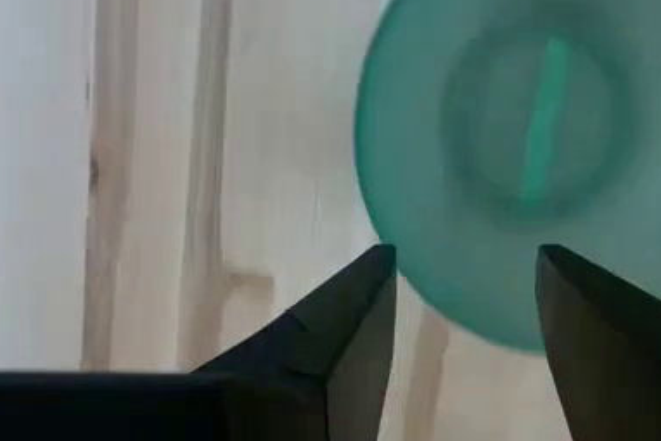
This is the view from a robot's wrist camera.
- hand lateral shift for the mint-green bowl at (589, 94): 74 mm right
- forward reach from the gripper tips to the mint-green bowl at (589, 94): 170 mm
